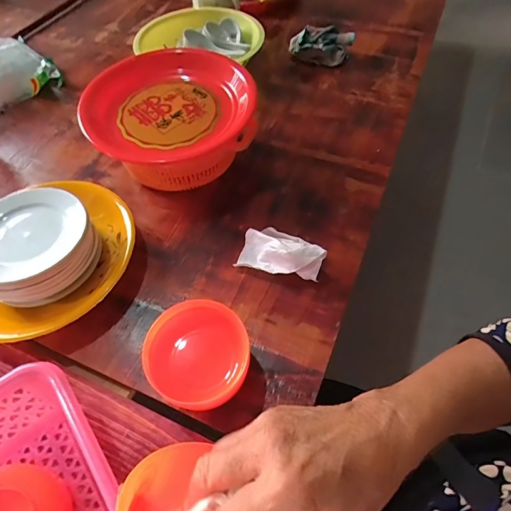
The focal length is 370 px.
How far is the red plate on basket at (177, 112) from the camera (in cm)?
57.0
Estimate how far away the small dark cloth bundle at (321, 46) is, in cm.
73.9
